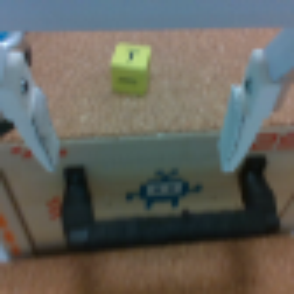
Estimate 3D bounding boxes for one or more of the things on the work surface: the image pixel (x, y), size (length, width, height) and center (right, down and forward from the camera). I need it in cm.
yellow cube: [131, 61]; [7.6, 3.5, 3.5]; [-1.2, -9.2, 37.5] cm

